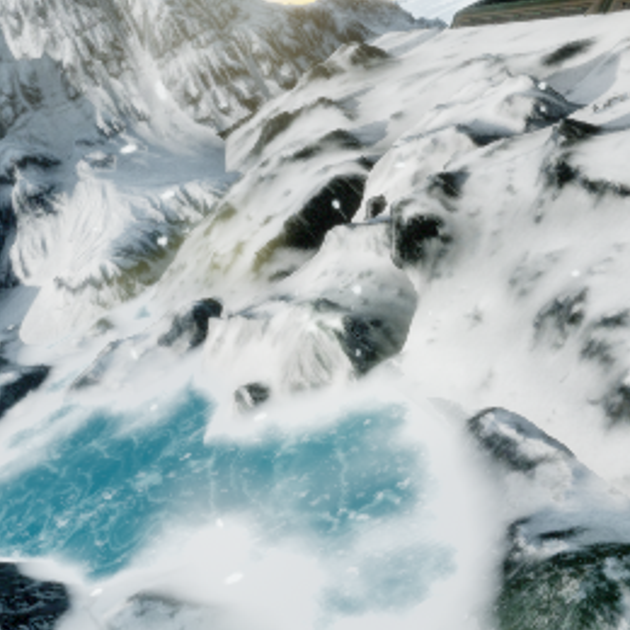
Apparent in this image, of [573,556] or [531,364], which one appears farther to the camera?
[531,364]

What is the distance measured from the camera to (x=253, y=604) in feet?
16.0

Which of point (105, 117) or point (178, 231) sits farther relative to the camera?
point (105, 117)

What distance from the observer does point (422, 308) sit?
696 cm

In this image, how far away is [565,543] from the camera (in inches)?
165

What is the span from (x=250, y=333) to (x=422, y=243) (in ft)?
5.94

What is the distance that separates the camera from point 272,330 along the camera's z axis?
7.31 meters

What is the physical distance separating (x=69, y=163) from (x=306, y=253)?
697 centimetres

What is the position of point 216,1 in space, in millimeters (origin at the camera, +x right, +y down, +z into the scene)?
(-2011, -6043, 15401)

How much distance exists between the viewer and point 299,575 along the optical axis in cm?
508

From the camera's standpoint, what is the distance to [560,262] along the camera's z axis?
609 cm

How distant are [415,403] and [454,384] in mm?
338

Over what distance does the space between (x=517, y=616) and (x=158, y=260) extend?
8135mm

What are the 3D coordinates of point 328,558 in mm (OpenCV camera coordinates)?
(65, 1674, 5233)

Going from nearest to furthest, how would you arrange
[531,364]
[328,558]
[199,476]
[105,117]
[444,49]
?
[328,558] < [531,364] < [199,476] < [444,49] < [105,117]

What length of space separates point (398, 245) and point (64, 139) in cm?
920

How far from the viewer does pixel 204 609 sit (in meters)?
4.83

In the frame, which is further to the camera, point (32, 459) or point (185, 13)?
point (185, 13)

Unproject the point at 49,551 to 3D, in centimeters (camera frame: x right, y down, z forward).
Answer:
(-233, 207, 641)

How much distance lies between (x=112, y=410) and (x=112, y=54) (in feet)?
30.5

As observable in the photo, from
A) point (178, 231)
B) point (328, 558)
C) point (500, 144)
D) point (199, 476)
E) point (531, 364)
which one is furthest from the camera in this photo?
point (178, 231)

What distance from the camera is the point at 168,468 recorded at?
6994mm

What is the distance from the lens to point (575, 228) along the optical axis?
625cm
